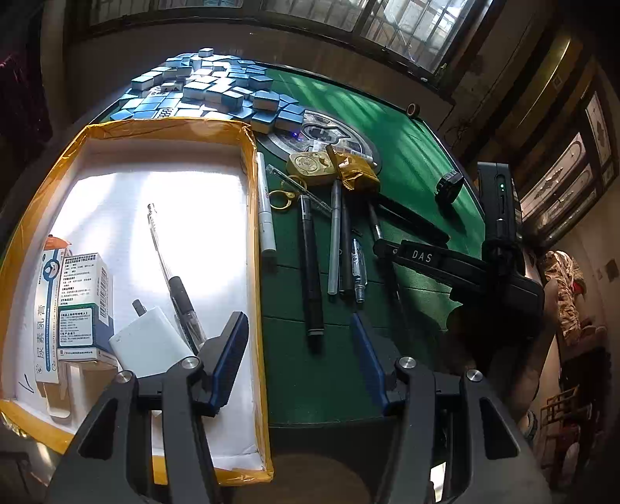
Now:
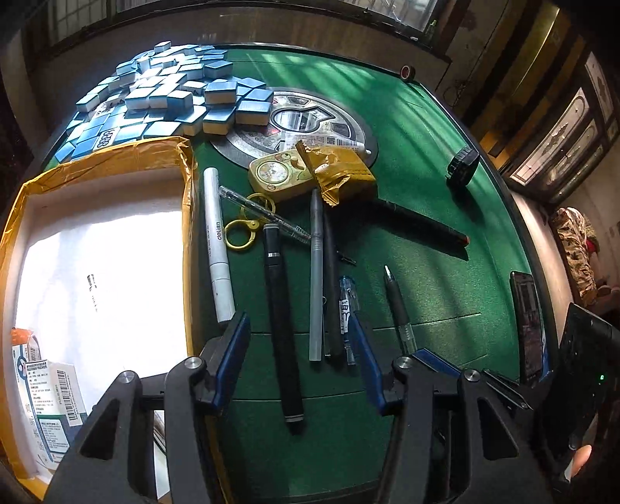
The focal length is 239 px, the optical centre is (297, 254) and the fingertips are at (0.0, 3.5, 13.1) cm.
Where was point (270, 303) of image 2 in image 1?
[302, 247]
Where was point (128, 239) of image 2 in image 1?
[188, 186]
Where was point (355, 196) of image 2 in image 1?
[365, 189]
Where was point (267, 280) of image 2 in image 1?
[299, 232]
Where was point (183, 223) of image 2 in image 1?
[249, 180]
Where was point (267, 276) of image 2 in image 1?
[300, 229]
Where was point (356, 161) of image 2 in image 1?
[367, 166]
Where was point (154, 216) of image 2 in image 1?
[212, 175]
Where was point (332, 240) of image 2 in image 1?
[347, 215]
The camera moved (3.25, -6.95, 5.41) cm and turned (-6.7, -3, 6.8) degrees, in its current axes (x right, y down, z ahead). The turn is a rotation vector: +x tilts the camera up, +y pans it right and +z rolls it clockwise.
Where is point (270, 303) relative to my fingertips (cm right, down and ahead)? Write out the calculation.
Match in image 1: (302, 247)
Lens distortion: small
Without the rotation = (302, 247) rotated by (6.7, 3, -6.8) degrees = (312, 218)
Disparity in y = 218 - 303 = -85 px
Pixels from centre = 218 - 254 = -36 px
Depth = (focal length * move down - pixels from centre * move ahead) / disparity = (239 * (-6.95) - (-36) * 5.41) / (-85) = (-1661.05 - (-194.76)) / (-85) = -1466.29 / (-85) = 17.3 cm
Right of the camera = (x - centre x) * depth / focal length = (270 - 297) * 17.3 / 239 = -2.0 cm
Down from the camera = (y - centre y) * depth / focal length = (303 - 254) * 17.3 / 239 = 3.5 cm
From the fingertips = (right, down, depth) - fingertips = (-2.0, 3.5, 17.3) - (0.0, 3.5, 13.1) = (-2.0, 0.0, 4.2) cm
Between the fingers? no
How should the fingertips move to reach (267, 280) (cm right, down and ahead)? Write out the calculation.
Match in image 1: (299, 232)
Lens distortion: small
Without the rotation = (299, 232) rotated by (6.7, 3, -6.8) degrees = (307, 203)
Disparity in y = 203 - 280 = -77 px
Pixels from centre = 203 - 254 = -51 px
Depth = (focal length * move down - pixels from centre * move ahead) / disparity = (239 * (-6.95) - (-51) * 5.41) / (-77) = (-1661.05 - (-275.91)) / (-77) = -1385.14 / (-77) = 18.0 cm
Right of the camera = (x - centre x) * depth / focal length = (267 - 297) * 18.0 / 239 = -2.3 cm
Down from the camera = (y - centre y) * depth / focal length = (280 - 254) * 18.0 / 239 = 2.0 cm
From the fingertips = (right, down, depth) - fingertips = (-2.3, 2.0, 18.0) - (0.0, 3.5, 13.1) = (-2.3, -1.5, 4.9) cm
Between the fingers? no
